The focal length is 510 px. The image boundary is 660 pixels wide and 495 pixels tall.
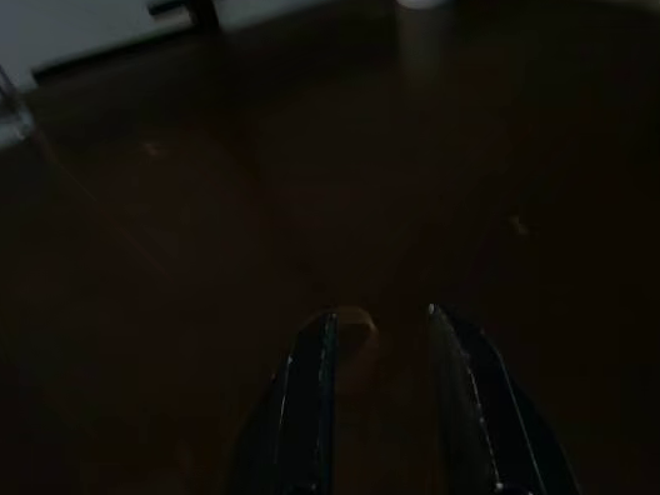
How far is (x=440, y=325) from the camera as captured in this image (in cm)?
9.9

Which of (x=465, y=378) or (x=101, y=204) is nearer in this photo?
(x=465, y=378)

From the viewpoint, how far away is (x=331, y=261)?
0.260 metres

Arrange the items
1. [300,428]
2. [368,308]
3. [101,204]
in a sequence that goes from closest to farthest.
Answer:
1. [300,428]
2. [368,308]
3. [101,204]

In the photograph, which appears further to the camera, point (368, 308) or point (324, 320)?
point (368, 308)

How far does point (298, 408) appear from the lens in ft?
0.250

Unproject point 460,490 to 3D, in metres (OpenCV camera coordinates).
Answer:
(0.020, 0.037, 0.076)

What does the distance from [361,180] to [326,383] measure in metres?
0.237

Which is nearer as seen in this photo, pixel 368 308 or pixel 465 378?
pixel 465 378

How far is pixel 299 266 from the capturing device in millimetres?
261

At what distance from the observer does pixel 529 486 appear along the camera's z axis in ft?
0.211

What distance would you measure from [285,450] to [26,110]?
1.773 ft

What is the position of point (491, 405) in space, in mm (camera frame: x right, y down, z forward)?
(25, 24, 76)

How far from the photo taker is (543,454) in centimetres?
7.0

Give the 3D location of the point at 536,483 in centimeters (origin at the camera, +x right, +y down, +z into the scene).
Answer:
(2.7, 3.1, 6.5)

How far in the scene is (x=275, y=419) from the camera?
75 mm

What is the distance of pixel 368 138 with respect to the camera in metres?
0.349

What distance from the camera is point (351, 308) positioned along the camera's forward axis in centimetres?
23.5

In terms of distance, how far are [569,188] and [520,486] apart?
243 mm

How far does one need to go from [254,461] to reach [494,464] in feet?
0.108

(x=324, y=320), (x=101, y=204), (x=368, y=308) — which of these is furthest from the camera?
(x=101, y=204)
